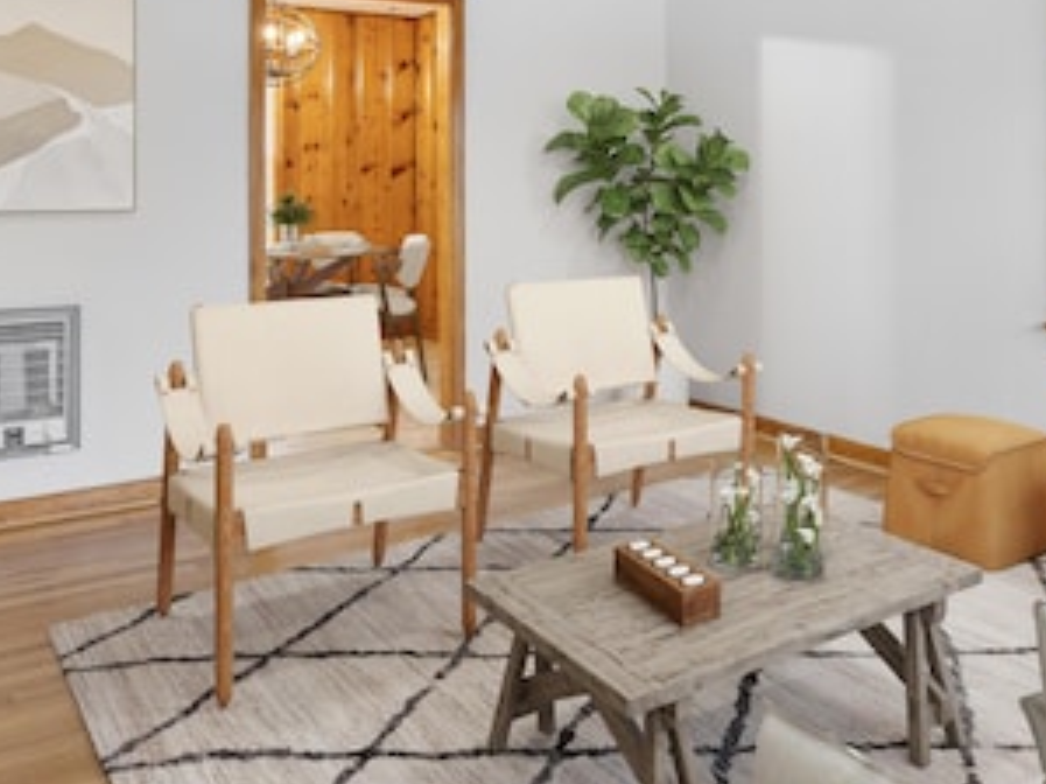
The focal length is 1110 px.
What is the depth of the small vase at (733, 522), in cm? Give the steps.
Edge pixels: (740, 462), (735, 569)
Actual span ≈ 25.3 cm
Span in pixels = √((740 - 735)² + (569 - 462)²) = 107 px
Distance from the camera = focal length · actual span / span in pixels = 1110 · 25.3 / 107 = 262.5 cm
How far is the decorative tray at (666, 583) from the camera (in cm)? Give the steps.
Edge pixels: (612, 553), (720, 612)
Actual span ≈ 25.6 cm
Span in pixels = √((720 - 612)² + (612 - 553)²) = 123 px
Distance from the camera = focal length · actual span / span in pixels = 1110 · 25.6 / 123 = 231.0 cm
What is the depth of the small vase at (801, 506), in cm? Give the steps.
Edge pixels: (800, 436), (797, 580)
Actual span ≈ 33.1 cm
Span in pixels = √((800 - 797)² + (580 - 436)²) = 144 px
Distance from the camera = focal length · actual span / span in pixels = 1110 · 33.1 / 144 = 255.1 cm
